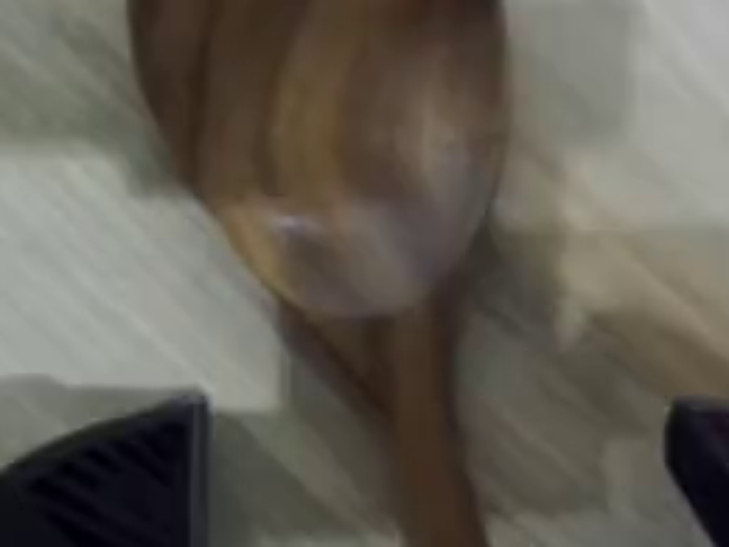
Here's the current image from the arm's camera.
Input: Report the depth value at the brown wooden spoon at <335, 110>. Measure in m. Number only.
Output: 0.198
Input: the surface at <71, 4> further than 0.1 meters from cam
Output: Yes.
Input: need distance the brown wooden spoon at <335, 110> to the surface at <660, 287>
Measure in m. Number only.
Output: 0.082
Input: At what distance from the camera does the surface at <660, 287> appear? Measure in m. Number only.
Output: 0.229
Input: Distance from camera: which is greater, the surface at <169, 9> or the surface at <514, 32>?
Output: surface at <514, 32>
